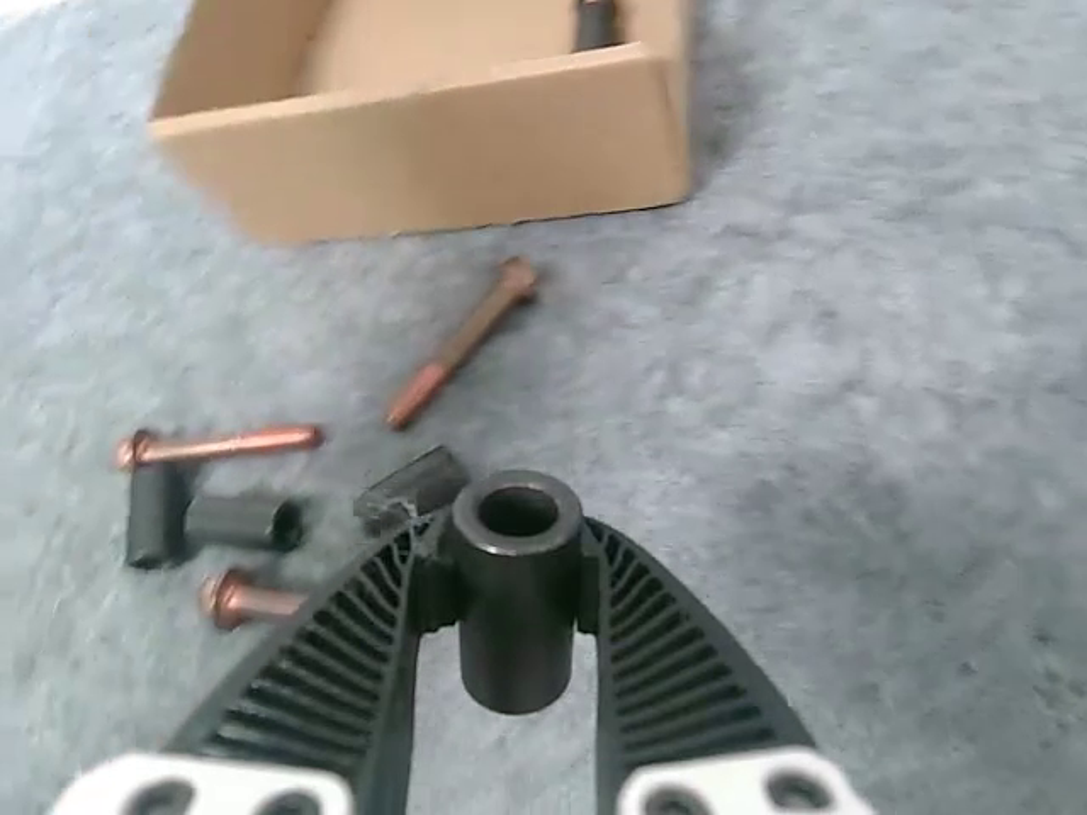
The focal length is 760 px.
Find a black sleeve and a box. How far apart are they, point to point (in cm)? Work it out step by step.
Black sleeve: at (513, 630), depth ≈ 11.9 cm
Box: at (427, 162), depth ≈ 26.8 cm
Offset across the image ≈ 12.6 cm
Depth offset = 26.8 − 11.9 = 14.9 cm
Total distance = √(offset across the image² + depth offset²) = √(12.6² + 14.9²) = 19.5 cm
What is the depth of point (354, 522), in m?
0.26
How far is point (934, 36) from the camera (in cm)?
28.4
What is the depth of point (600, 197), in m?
0.28
